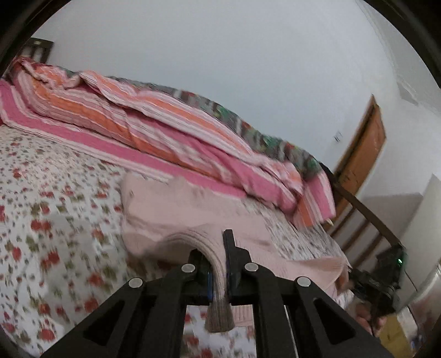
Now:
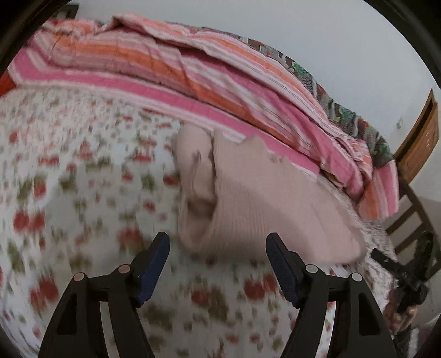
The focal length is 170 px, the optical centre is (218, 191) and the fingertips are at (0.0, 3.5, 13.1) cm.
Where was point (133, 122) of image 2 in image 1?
[95, 171]
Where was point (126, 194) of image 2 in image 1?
[94, 216]
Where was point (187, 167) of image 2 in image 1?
[126, 200]
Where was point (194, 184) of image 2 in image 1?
[129, 208]
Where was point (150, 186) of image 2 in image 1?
[107, 212]
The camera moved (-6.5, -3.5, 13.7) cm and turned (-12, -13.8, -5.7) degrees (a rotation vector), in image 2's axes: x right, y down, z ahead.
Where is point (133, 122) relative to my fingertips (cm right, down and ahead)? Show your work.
Same point in image 1: (95, 171)
Lens distortion: too large to triangulate
Depth by eye ≈ 23.1 cm
Right of the camera ≈ -13.5 cm
Down from the camera ≈ -11.0 cm
Offset = (right, down, depth) - fingertips = (-13.5, -11.0, 23.1) - (0.0, 3.5, 13.1) = (-13.5, -14.5, 10.0) cm
Would the fingertips close on that exact spot? no
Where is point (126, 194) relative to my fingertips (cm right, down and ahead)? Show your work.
Same point in image 1: (94, 216)
Lens distortion: too large to triangulate
Depth by eye ≈ 14.5 cm
Right of the camera ≈ -8.7 cm
Down from the camera ≈ 0.3 cm
Offset = (right, down, depth) - fingertips = (-8.7, 0.3, 14.5) - (0.0, 3.5, 13.1) = (-8.7, -3.2, 1.4) cm
Would the fingertips close on that exact spot? no
